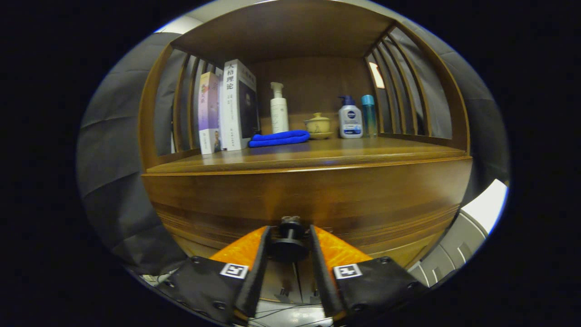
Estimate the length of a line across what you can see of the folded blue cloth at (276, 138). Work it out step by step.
Real size ≈ 13.4 cm
Endpoints: (249, 141), (309, 135)
Apparent size = √((309 − 249)² + (141 − 135)²) = 60 px
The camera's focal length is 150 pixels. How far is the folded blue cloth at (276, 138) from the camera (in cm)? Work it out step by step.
Depth = focal length × real size / apparent size = 150 × 13.4 / 60 = 33.5 cm
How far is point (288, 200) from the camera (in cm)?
14.0
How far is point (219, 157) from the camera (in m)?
0.21
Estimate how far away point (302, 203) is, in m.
0.14
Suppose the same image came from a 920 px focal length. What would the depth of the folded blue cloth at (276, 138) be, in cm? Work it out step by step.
Depth = focal length × real size / apparent size = 920 × 13.4 / 60 = 205.5 cm
